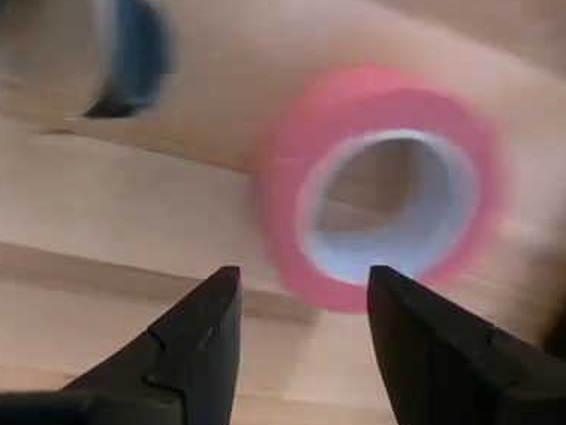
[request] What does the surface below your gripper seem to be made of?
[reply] It seems to be made of wood.
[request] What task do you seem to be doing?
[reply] Reaching for a roll of tape
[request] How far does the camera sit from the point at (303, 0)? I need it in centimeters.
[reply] 11.4 centimetres.
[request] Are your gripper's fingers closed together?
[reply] No, they're apart.
